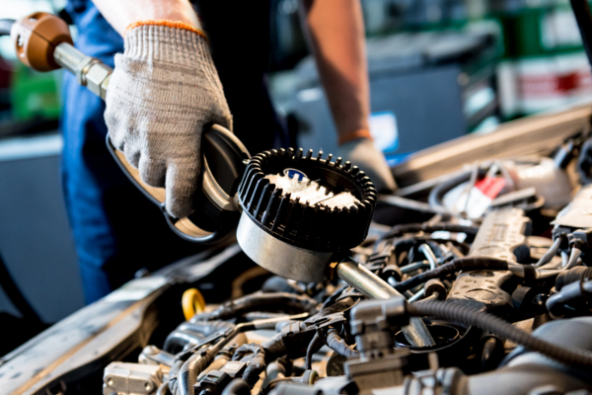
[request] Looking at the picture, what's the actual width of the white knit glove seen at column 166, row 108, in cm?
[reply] 11.5cm.
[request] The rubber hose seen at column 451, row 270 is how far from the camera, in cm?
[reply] 62.3cm.
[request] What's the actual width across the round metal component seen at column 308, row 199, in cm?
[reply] 10.7cm.
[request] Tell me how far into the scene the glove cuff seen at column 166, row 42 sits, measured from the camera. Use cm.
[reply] 70.4cm.
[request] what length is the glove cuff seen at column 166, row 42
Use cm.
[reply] 7.8cm.
